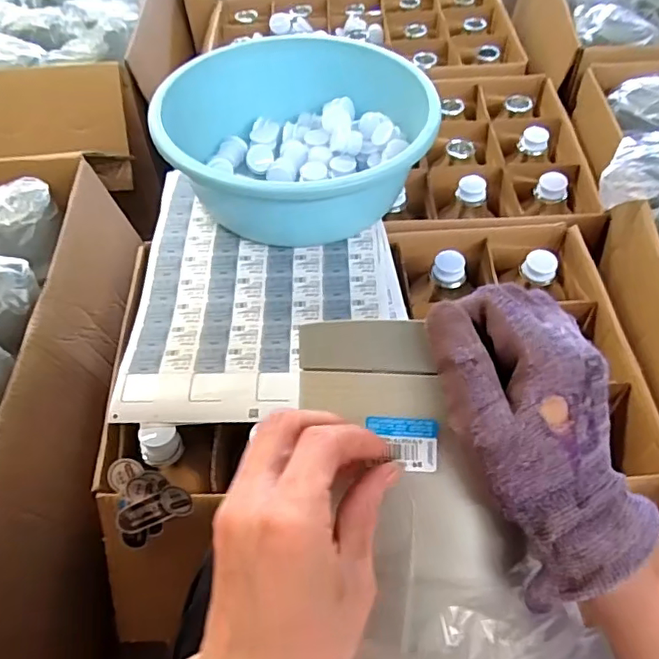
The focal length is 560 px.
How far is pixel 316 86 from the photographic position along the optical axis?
0.861m

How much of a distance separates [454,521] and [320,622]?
0.314ft

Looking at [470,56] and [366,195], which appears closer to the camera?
[366,195]

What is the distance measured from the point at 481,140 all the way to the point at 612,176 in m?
0.282

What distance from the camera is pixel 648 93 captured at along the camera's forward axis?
31.58 inches

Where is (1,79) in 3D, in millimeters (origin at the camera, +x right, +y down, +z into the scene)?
(-590, -449, 1006)

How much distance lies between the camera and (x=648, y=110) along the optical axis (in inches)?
31.09

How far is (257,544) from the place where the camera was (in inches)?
8.03

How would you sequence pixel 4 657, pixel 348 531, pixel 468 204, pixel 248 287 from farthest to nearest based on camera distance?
pixel 468 204
pixel 248 287
pixel 4 657
pixel 348 531

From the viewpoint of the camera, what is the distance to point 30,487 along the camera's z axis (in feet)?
1.833

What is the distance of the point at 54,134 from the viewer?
3.436 ft

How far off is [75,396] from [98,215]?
0.287 meters

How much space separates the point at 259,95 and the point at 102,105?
362mm

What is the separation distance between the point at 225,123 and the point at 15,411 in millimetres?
499

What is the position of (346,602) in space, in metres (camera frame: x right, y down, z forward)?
(0.007, 0.105, 0.214)

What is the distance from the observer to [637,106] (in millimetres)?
791

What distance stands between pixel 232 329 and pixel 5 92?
72.2cm

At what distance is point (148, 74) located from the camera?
104.0 cm

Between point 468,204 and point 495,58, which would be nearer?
point 468,204

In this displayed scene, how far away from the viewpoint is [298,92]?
86.2cm

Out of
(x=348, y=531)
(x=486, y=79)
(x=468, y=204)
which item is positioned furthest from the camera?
(x=486, y=79)

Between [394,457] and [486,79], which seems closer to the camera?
[394,457]

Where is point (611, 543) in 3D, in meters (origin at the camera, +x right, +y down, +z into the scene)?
(0.122, 0.092, 0.241)
